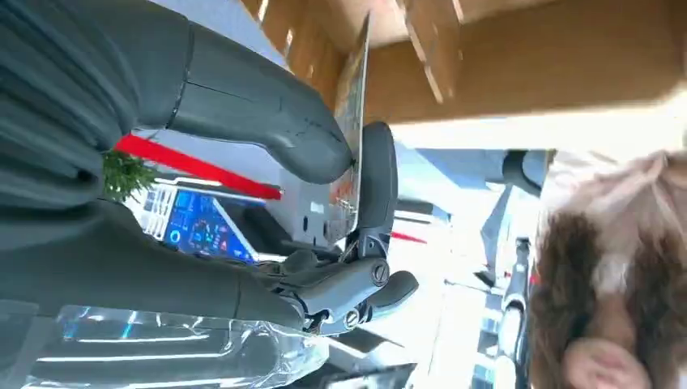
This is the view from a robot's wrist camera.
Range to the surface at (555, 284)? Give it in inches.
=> 28.9 in
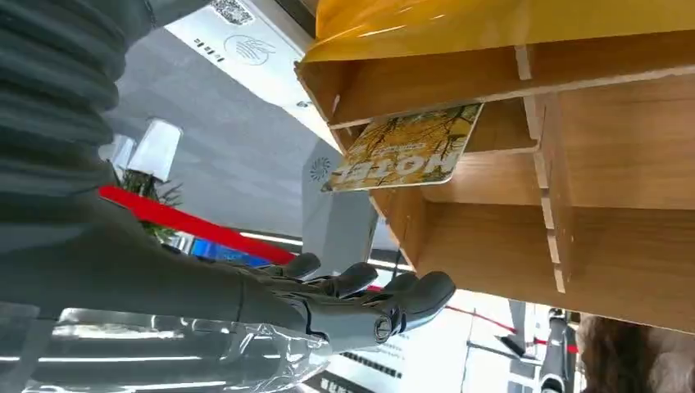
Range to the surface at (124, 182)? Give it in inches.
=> 110.7 in
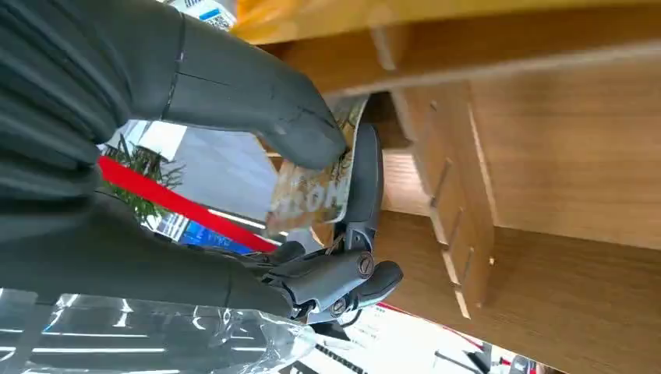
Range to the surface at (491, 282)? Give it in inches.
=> 8.5 in
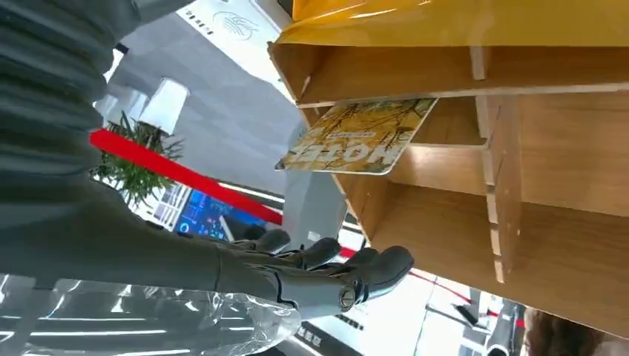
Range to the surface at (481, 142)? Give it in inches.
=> 5.2 in
